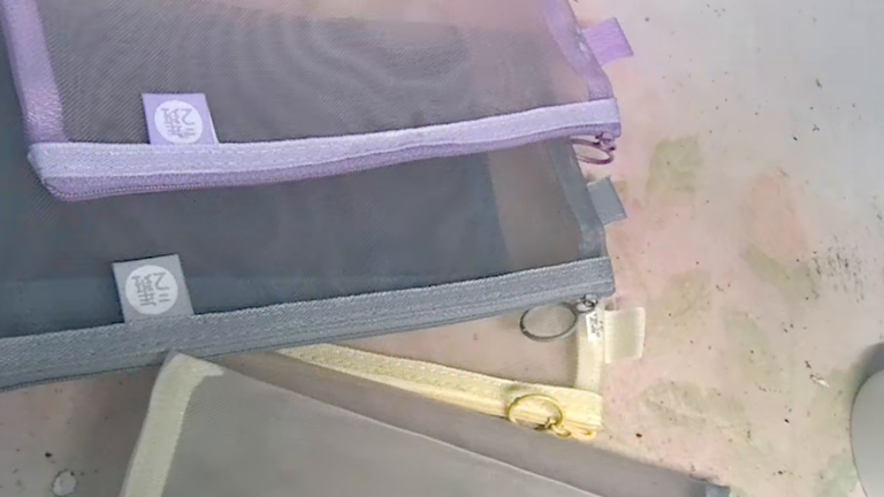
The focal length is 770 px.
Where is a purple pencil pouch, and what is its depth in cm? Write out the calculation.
Position in the image: (245, 35)
Endpoints: (1, 21), (610, 88)
Apparent size = sqrt((610 - 1)^2 + (88 - 21)^2) = 613 px
Physical size ≈ 22.3 cm
Depth = focal length * physical size / apparent size = 770 * 22.3 / 613 = 28.0 cm
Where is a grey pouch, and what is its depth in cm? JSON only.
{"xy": [122, 280], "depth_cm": 24.2}
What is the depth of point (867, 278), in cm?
42.9
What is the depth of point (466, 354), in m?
0.311
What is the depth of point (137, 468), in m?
0.242
